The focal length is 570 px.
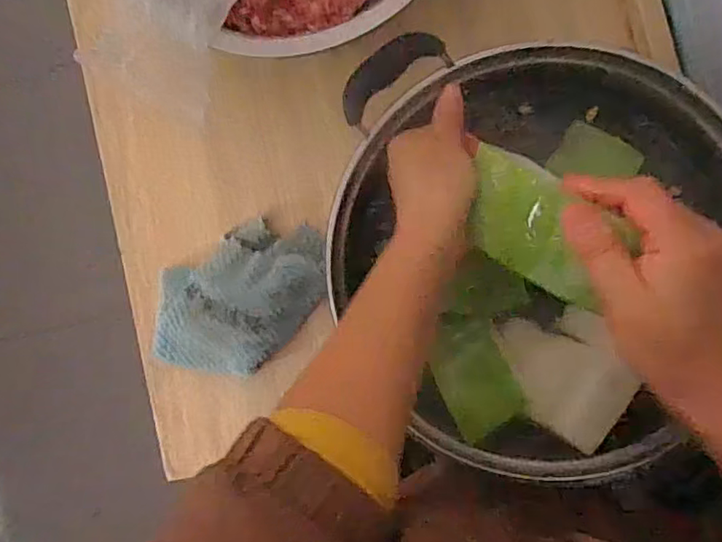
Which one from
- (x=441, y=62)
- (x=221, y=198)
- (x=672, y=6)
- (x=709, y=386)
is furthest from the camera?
(x=221, y=198)

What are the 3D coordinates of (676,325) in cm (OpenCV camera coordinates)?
(14.2, 2.4, 26.0)

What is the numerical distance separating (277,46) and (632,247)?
0.295m

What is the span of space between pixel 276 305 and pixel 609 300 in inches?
10.56

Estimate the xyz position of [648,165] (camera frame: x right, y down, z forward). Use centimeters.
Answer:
(19.9, -7.3, 39.6)

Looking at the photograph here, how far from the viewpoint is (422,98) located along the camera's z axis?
1.246 ft

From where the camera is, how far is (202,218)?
0.515 m

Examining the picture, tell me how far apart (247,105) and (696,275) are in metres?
0.380

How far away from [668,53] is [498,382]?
0.932ft

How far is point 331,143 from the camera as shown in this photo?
0.496m

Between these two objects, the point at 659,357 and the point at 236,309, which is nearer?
the point at 659,357

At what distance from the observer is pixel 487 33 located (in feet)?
1.669

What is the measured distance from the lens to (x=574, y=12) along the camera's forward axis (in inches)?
19.06

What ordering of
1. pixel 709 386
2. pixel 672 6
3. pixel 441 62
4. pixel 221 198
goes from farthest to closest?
1. pixel 221 198
2. pixel 672 6
3. pixel 441 62
4. pixel 709 386

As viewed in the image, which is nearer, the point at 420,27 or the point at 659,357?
the point at 659,357

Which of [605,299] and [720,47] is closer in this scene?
[605,299]

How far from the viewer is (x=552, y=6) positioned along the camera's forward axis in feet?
1.611

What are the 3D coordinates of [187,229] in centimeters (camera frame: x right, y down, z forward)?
(-15.8, -3.9, 51.7)

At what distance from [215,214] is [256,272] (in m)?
0.079

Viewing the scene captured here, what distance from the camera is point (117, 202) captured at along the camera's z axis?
20.60 inches

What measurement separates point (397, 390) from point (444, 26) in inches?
14.47

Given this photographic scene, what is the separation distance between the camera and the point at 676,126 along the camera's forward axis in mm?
372

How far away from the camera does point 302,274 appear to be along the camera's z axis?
1.538 ft
